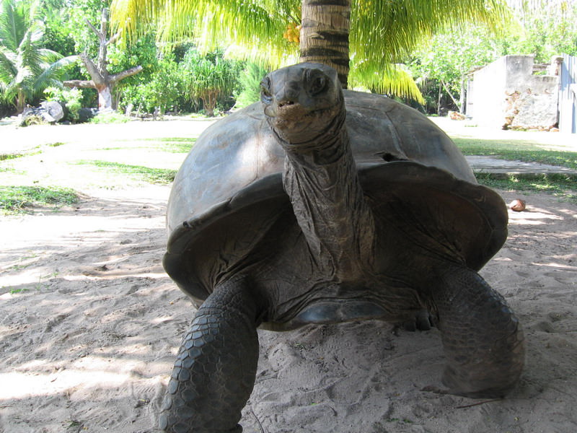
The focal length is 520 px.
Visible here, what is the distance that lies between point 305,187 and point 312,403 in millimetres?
872

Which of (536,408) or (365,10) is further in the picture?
(365,10)

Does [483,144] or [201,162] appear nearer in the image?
[201,162]

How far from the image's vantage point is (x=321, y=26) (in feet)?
15.6

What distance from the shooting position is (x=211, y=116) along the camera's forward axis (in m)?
34.3

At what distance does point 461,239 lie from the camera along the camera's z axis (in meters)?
2.17

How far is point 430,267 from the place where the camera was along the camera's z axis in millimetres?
2053

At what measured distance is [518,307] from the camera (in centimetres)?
270

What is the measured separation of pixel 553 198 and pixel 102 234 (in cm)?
462

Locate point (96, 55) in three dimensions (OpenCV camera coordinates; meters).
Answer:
(-10.17, -8.53, 27.47)

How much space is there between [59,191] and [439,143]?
5.01 metres

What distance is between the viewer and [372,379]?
2080 mm

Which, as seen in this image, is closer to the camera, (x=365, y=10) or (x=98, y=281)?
(x=98, y=281)

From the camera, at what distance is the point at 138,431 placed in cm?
173

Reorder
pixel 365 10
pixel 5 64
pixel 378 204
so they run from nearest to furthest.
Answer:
pixel 378 204 → pixel 365 10 → pixel 5 64

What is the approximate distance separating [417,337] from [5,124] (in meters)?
25.8

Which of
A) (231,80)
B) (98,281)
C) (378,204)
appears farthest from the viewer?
(231,80)

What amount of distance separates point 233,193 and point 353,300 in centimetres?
58

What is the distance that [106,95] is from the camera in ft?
87.5

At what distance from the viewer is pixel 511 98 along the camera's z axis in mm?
18344

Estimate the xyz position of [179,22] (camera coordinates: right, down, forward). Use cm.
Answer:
(-162, -288, 770)

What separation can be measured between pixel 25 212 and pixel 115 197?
3.75 feet

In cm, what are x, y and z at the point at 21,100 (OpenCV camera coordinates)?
(-1347, -585, 2623)
